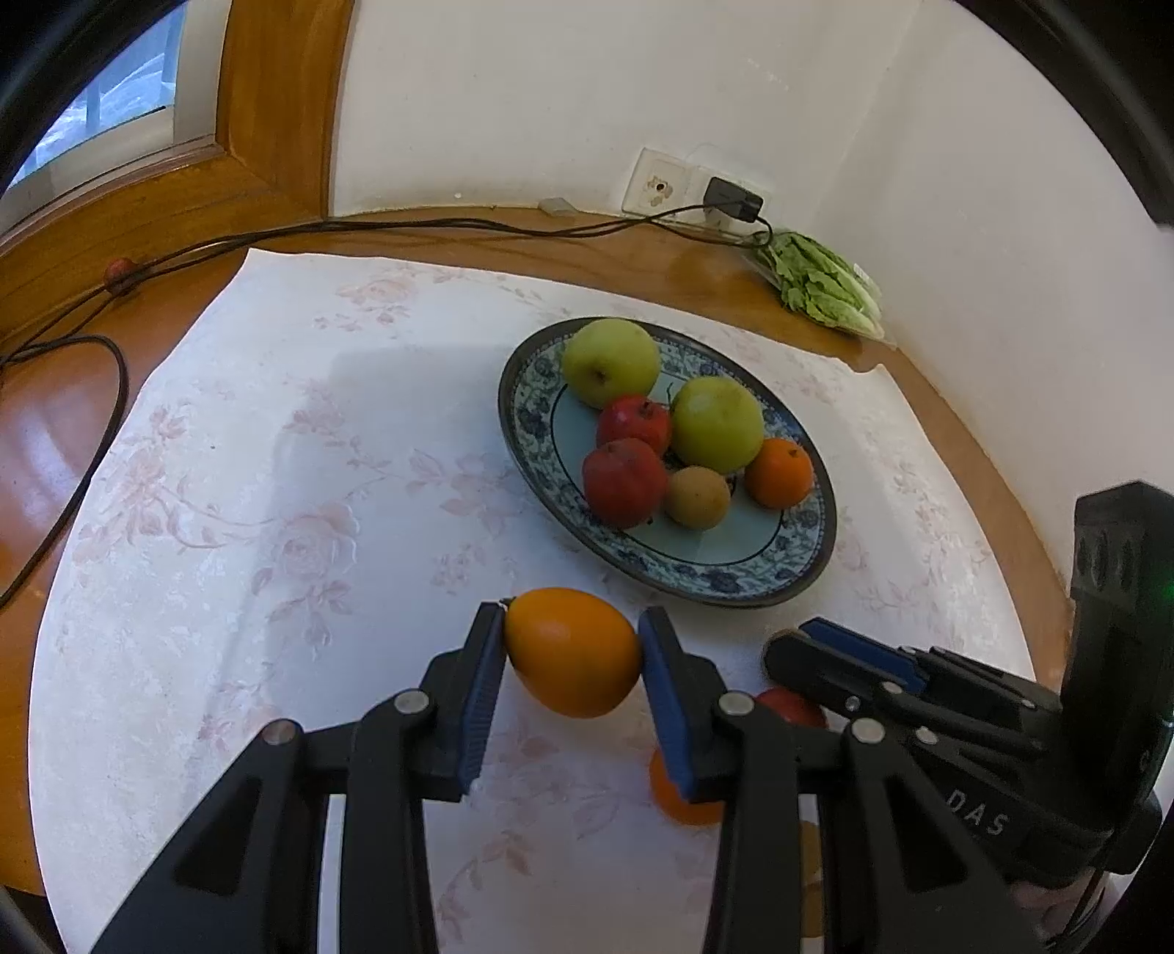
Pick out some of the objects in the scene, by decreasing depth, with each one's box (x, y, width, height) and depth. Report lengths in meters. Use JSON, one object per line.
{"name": "black power adapter", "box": [703, 176, 60, 47], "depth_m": 0.447}
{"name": "white wall socket", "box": [621, 148, 149, 86], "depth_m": 0.437}
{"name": "green lettuce", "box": [755, 231, 129, 109], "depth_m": 0.431}
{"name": "blue patterned plate", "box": [498, 318, 338, 289], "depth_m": 0.186}
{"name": "green apple", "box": [561, 318, 99, 91], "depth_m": 0.184}
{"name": "green apple", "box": [671, 376, 94, 98], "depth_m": 0.181}
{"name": "red apple", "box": [596, 395, 75, 61], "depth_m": 0.176}
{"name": "small brown fruit", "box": [663, 466, 68, 65], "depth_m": 0.171}
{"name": "red apple", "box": [582, 437, 86, 92], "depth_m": 0.155}

